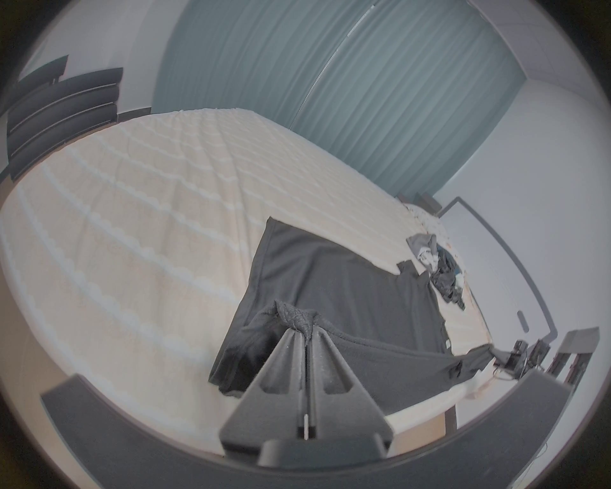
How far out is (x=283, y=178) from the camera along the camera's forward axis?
45.5 centimetres

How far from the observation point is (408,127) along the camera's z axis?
1.201 meters

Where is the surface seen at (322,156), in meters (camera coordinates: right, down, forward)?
(0.114, -0.533, 0.922)

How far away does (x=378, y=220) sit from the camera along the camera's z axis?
0.655m

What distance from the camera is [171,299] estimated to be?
145 millimetres

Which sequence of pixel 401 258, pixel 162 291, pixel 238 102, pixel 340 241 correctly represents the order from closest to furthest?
pixel 162 291
pixel 340 241
pixel 401 258
pixel 238 102

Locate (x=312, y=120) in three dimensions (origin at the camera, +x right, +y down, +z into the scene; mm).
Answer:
(85, -1136, 1285)

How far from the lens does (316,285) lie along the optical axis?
0.260m

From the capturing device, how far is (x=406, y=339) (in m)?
0.269

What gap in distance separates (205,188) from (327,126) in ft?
4.878

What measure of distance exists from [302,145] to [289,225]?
2.600ft

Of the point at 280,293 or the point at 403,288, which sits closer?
the point at 280,293

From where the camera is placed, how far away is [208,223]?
9.20 inches

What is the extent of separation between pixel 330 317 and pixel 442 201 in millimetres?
2099

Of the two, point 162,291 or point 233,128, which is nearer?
point 162,291

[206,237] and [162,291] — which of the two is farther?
[206,237]

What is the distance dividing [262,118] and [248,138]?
613mm

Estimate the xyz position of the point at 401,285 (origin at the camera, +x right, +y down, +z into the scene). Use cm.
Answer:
(26.7, 10.9, 40.2)

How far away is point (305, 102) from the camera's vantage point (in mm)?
1179

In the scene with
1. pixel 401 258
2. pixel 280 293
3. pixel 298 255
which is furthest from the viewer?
pixel 401 258

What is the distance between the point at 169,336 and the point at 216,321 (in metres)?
0.053

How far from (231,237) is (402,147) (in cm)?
183.3

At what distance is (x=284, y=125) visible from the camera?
1.331m
